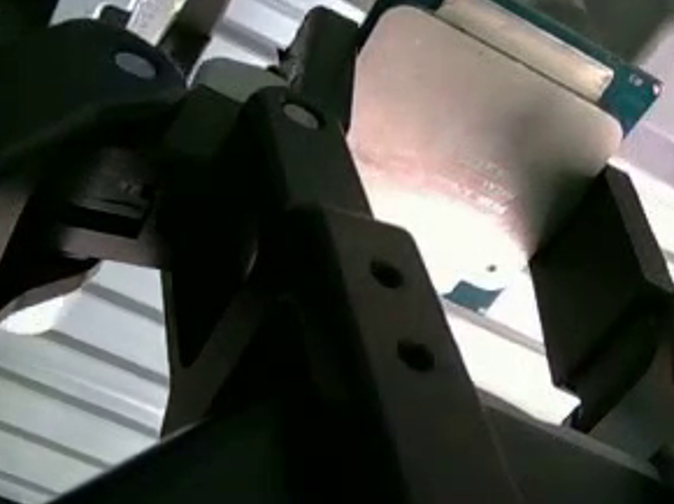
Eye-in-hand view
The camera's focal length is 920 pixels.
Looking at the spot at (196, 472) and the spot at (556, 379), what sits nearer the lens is the spot at (196, 472).
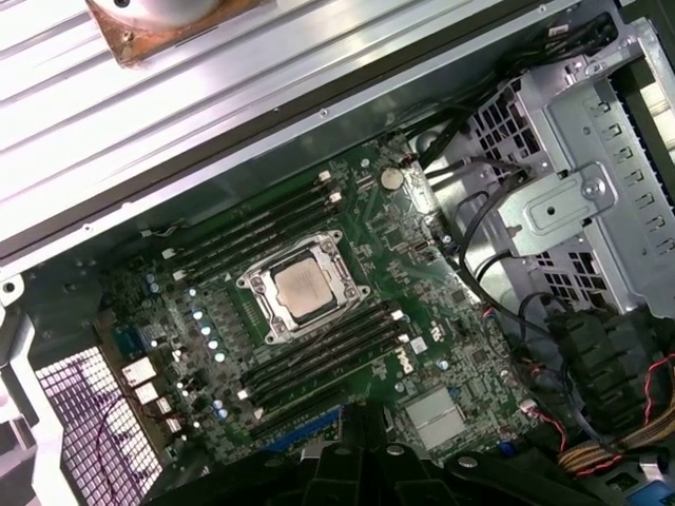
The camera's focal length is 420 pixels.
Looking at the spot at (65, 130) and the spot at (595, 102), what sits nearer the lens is the spot at (595, 102).
